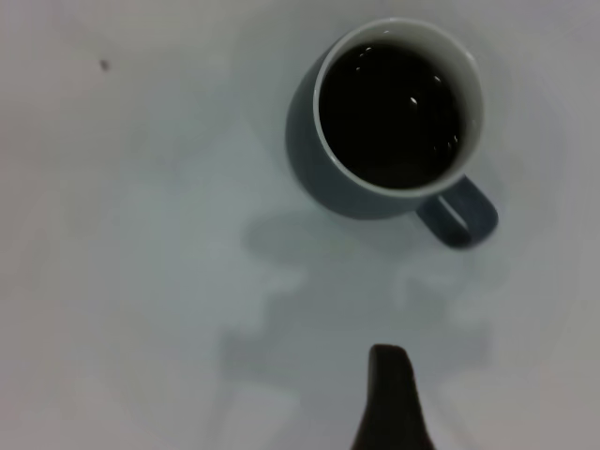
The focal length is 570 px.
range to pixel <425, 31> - 0.291 m
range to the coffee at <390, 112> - 0.333 m
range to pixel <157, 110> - 0.339 m
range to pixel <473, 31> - 0.364 m
